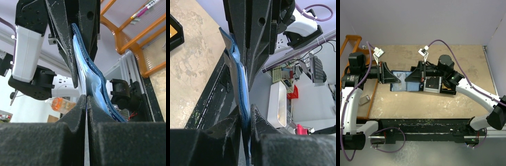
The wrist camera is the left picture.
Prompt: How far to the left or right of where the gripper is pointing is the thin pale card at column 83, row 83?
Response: 0.3cm left to line up with the thin pale card at column 83, row 83.

